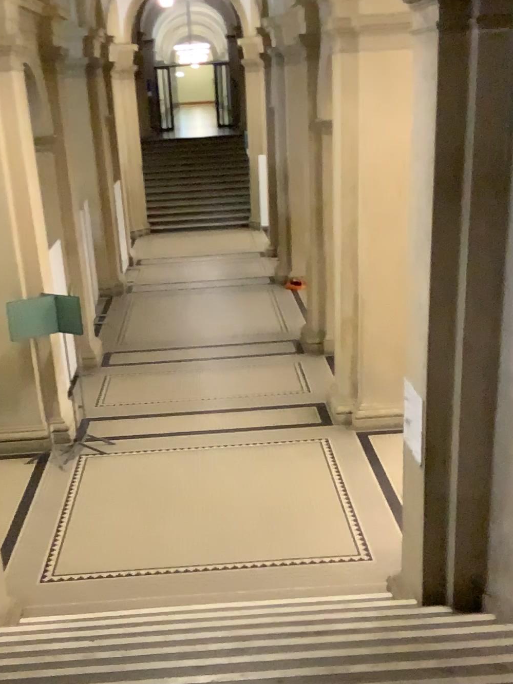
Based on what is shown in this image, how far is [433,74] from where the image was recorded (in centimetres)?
447

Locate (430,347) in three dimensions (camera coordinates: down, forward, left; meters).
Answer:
(0.03, 4.73, -0.99)

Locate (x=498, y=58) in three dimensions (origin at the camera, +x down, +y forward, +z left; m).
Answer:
(-1.40, 4.15, -1.20)

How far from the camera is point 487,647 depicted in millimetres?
3866

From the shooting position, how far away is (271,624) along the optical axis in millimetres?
4721

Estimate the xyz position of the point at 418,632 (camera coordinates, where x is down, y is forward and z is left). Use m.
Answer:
(1.53, 4.30, -0.85)

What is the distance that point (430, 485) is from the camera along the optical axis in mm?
4904

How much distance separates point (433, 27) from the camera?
14.4 ft

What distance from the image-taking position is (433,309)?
4.67m

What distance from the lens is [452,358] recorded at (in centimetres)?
471

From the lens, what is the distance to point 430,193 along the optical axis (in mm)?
4582

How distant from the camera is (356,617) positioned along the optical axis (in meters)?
4.77
